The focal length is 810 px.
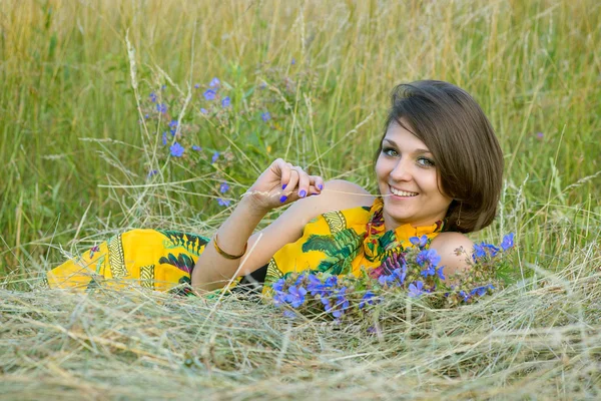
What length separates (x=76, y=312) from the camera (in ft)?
6.15

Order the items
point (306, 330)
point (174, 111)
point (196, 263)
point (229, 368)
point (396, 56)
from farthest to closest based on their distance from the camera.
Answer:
point (396, 56)
point (174, 111)
point (196, 263)
point (306, 330)
point (229, 368)

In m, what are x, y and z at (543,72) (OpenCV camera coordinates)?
(1.30, -0.68, 4.36)

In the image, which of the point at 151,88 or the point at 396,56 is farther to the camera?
the point at 396,56

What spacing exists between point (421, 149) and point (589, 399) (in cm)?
96

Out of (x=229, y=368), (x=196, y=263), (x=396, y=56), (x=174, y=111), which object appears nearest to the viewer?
(x=229, y=368)

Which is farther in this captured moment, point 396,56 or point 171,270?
point 396,56

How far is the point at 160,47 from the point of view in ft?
14.1

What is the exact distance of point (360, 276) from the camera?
7.71 feet

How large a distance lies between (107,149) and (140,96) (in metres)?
0.36

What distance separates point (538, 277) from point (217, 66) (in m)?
2.21

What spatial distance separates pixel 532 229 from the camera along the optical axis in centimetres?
335

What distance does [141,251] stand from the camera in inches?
113

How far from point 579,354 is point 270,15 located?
3.16 meters

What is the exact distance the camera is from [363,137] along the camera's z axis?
400cm

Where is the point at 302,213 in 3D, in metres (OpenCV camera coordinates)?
(0.01, 0.04, 2.85)

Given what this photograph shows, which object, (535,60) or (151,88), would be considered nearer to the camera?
(151,88)

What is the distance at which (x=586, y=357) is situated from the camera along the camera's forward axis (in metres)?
2.00

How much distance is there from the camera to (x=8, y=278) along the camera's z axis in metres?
2.81

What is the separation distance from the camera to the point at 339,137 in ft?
13.2

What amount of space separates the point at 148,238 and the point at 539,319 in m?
1.40

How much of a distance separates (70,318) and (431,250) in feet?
3.23

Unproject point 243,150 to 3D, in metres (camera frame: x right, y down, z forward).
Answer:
(-0.24, -0.21, 3.44)
